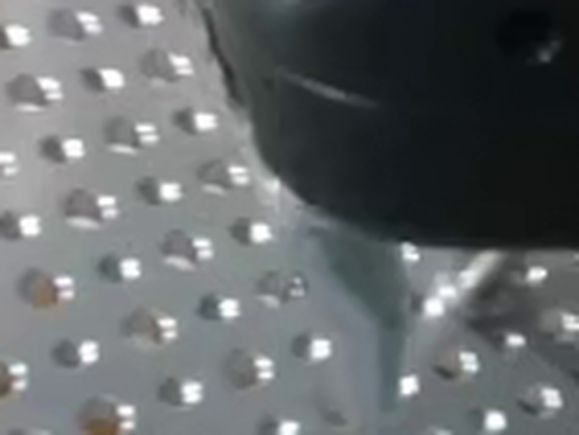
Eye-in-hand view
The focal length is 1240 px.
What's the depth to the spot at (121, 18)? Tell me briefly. About 0.285 m from the camera.
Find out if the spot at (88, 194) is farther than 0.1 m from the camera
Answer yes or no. Yes
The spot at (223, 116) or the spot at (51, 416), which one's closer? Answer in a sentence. It's the spot at (51, 416).
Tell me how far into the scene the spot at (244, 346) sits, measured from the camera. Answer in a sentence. The spot at (244, 346) sits about 0.251 m away.
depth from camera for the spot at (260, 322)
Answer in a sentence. The camera is 0.255 m from the spot at (260, 322).
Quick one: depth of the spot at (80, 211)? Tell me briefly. About 0.261 m from the camera.
